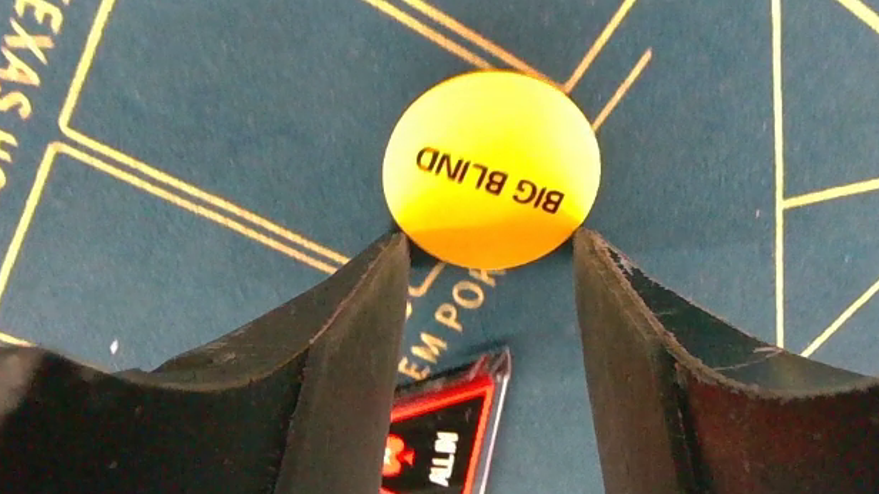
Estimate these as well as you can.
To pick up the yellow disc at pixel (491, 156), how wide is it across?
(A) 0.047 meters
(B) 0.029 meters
(A)

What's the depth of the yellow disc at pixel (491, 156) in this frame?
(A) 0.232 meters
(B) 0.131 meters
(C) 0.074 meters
(B)

